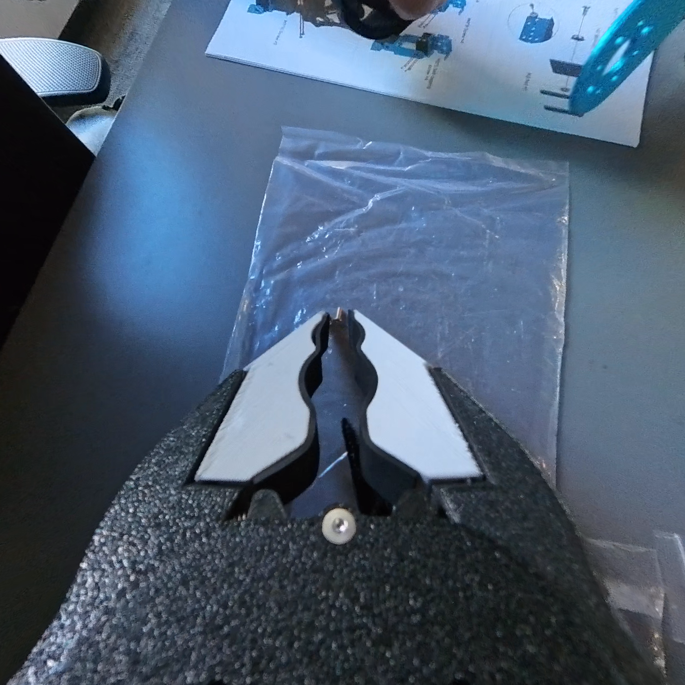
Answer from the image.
| farthest of the surface at <508, 575> and the surface at <7, 421> | The surface at <7, 421>. |
| distance from camera to the surface at <361, 242> | 168 mm. |
| the surface at <476, 235> camera depth | 167 mm. |
| sensor-to-surface at <207, 546> distance | 49 mm. |
| measured depth of the surface at <102, 215> | 178 mm. |
| the surface at <26, 285> depth estimate | 194 mm. |
| Euclidean distance the surface at <102, 215> to the surface at <207, 546> | 213 mm. |
